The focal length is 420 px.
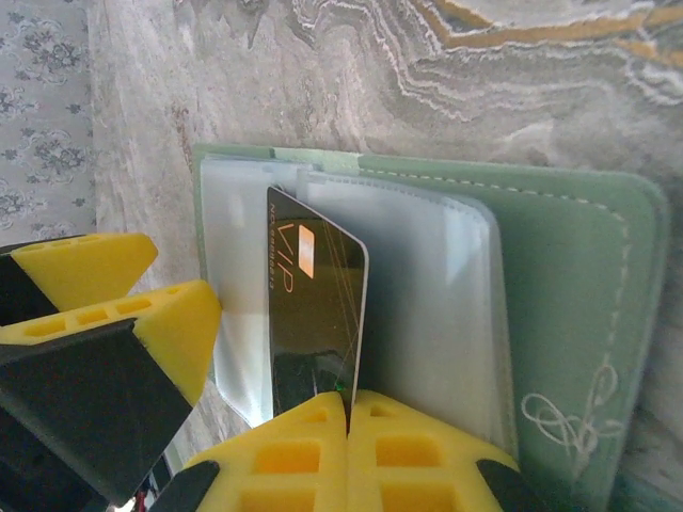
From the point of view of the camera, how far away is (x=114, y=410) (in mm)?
117

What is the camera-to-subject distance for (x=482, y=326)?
2.84 inches

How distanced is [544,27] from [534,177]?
23 mm

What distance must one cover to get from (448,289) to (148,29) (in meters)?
0.251

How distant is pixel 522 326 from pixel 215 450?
55 millimetres

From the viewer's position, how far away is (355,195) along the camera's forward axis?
0.320 feet

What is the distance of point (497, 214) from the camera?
0.071m

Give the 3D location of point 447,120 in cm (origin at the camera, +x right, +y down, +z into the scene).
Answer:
(2.0, -2.6, 7.9)

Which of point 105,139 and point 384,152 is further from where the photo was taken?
point 105,139

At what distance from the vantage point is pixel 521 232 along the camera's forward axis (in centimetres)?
6.8

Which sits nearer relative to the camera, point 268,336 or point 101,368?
point 101,368

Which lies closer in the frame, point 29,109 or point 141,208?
point 141,208

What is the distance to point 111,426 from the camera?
0.383 feet

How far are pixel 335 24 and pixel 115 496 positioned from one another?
145 mm

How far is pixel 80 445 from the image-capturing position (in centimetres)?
11.2

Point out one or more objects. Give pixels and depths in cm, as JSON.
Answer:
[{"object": "card holder", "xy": [566, 289], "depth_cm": 6.4}, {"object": "black credit card", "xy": [315, 309], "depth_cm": 10.2}]

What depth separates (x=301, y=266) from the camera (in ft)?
0.347

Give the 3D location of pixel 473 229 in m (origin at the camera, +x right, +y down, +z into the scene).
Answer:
(0.022, -0.005, 0.071)
